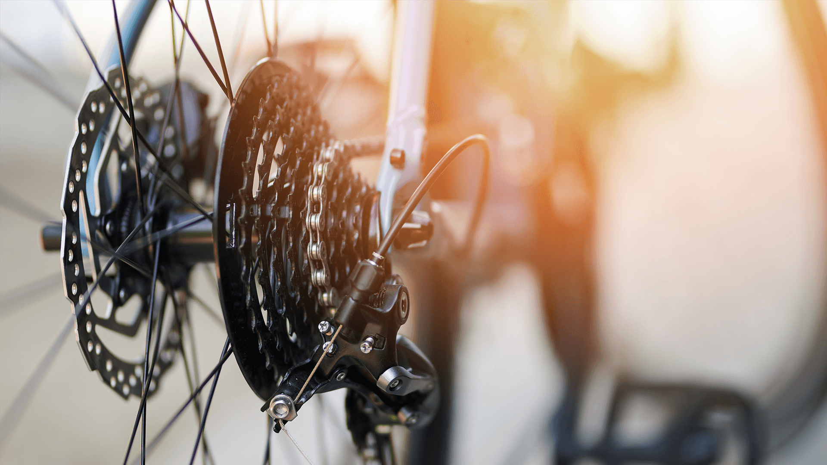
Let's figure out how wide the rear derailleur is.
Answer: To grasp the rear derailleur, the gripper must open about 5.8 centimeters.
What distance is the wheel spoke located at [147, 356] from the camera at?
Answer: In this image, the depth of the wheel spoke located at [147, 356] is roughly 23.6 centimeters.
